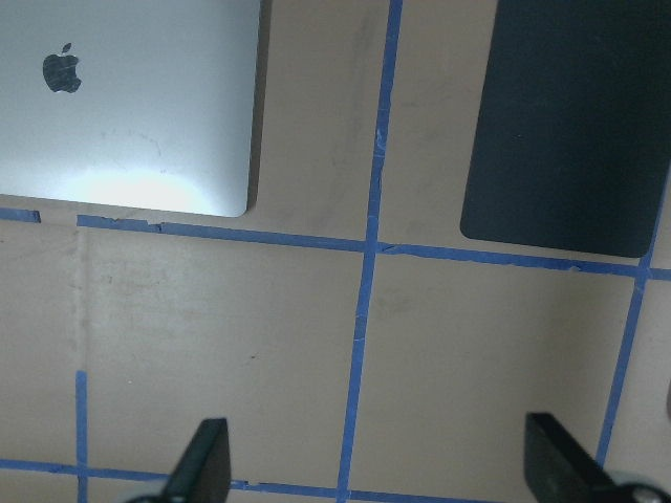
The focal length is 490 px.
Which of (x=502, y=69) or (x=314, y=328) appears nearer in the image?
(x=502, y=69)

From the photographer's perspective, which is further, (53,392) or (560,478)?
(53,392)

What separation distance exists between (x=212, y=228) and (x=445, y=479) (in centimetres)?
31.7

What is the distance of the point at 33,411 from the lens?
0.447 metres

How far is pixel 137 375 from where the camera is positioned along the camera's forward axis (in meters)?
0.440

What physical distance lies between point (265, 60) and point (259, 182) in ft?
0.319

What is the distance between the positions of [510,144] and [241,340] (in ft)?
0.930

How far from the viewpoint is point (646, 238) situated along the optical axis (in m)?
0.415

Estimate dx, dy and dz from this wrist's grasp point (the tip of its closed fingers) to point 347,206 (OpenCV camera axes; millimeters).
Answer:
(-3, -95, 251)

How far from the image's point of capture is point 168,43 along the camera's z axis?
38.1cm

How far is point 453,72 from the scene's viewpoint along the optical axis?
390 mm

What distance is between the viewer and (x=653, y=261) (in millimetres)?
419

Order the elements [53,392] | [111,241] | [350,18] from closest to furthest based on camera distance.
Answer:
[350,18]
[111,241]
[53,392]

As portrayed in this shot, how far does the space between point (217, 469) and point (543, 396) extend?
38.9 centimetres

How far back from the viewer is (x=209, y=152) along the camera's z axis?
15.61 inches

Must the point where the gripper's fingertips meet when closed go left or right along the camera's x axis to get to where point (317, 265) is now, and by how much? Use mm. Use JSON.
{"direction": "left", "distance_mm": 30}

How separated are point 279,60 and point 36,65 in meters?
0.192

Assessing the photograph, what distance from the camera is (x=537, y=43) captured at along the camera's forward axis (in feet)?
1.261

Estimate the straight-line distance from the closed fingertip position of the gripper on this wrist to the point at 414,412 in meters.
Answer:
0.306

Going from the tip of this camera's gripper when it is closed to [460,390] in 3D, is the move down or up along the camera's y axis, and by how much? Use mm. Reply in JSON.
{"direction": "down", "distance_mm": 69}

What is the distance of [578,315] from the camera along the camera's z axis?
429 millimetres

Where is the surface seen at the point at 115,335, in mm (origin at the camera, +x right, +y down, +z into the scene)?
(-197, 75, 433)

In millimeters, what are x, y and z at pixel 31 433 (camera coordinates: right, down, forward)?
(-285, 170, 452)

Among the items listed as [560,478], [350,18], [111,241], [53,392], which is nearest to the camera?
[560,478]

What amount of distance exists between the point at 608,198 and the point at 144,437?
46.3 cm

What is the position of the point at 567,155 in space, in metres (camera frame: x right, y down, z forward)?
(0.189, -0.079, 0.401)

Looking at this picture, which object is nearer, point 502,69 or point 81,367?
point 502,69
